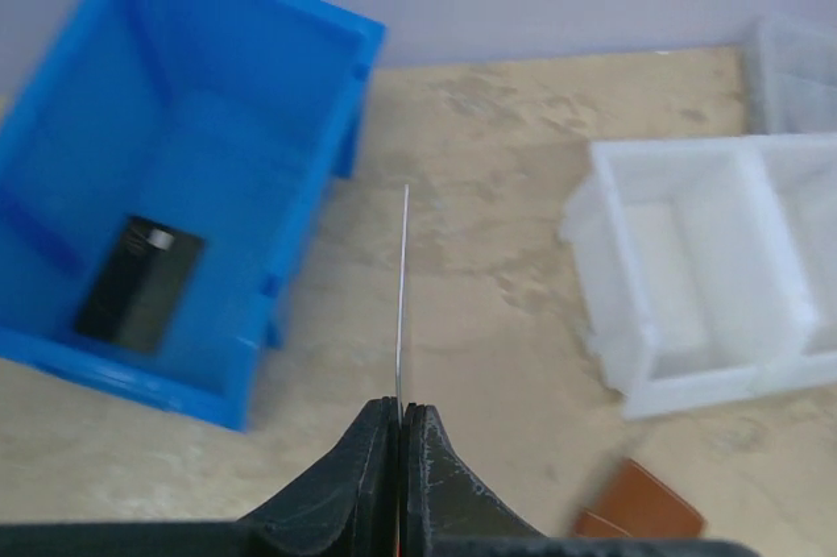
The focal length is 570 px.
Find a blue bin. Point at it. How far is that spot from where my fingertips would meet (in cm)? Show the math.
Where the fingertips would meet: at (404, 412), depth ≈ 14.8 cm
Blue bin: at (179, 125), depth ≈ 40.0 cm
Forward = object depth - fingertip depth = 40.0 - 14.8 = 25.2 cm
Right of the fingertips ≈ -17.2 cm
Down from the fingertips ≈ -16.1 cm
Total distance = √(forward² + right² + down²) = √(25.2² + (-17.2)² + (-16.1)²) = 34.5 cm
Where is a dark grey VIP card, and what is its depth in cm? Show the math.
Position in the image: (124, 315)
Edges: (111, 343), (165, 226)
Size in the image = √((165 - 111)² + (343 - 226)²) = 129 px
Physical size ≈ 8.4 cm
Distance = focal length × physical size / size in the image = 570 × 8.4 / 129 = 37.1 cm
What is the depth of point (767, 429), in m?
0.43
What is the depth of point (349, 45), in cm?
33.3
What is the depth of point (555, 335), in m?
0.42
